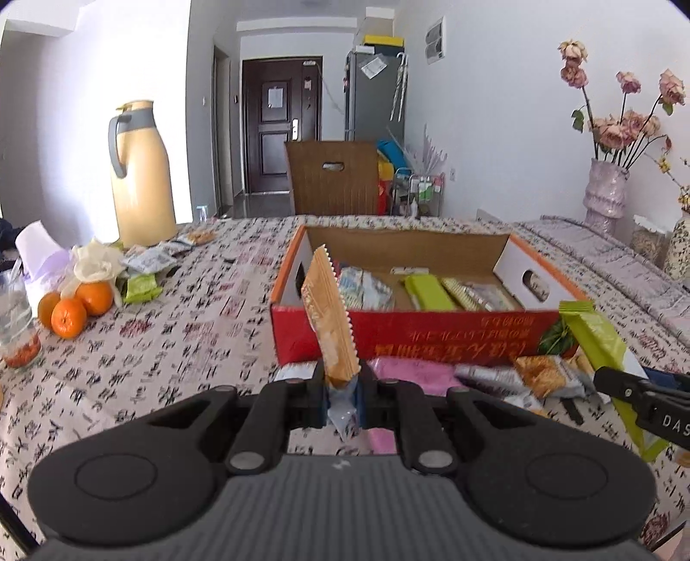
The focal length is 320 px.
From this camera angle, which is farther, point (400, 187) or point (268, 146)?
point (268, 146)

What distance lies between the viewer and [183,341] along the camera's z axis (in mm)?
321

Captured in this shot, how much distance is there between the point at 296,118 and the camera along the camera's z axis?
167.02 inches

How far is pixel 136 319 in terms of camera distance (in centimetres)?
34.9

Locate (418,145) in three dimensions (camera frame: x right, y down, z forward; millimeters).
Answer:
(649, -1216, 2525)

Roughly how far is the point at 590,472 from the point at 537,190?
1.399 meters

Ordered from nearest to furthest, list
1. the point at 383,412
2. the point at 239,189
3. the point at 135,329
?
the point at 383,412
the point at 135,329
the point at 239,189

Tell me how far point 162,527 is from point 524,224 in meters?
0.936

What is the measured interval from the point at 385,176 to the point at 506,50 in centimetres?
156.2

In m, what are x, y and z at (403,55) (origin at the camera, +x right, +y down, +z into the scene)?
(0.588, -2.258, 2.512)

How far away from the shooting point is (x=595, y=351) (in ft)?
0.593

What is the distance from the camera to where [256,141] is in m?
4.307

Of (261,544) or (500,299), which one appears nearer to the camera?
(261,544)

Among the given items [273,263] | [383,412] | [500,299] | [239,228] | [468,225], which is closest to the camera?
[383,412]

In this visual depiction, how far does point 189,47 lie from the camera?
1957mm

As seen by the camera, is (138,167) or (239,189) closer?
(138,167)

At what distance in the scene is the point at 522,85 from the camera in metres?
1.065

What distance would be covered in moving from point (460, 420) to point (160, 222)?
672 mm

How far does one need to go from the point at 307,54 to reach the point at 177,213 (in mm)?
3100

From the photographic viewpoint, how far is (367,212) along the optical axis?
1329mm

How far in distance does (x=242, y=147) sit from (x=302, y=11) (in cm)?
220.1

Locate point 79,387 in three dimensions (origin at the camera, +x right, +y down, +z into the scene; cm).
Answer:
(-26.6, 10.1, 23.4)

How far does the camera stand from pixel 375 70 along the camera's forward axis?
2.572 m
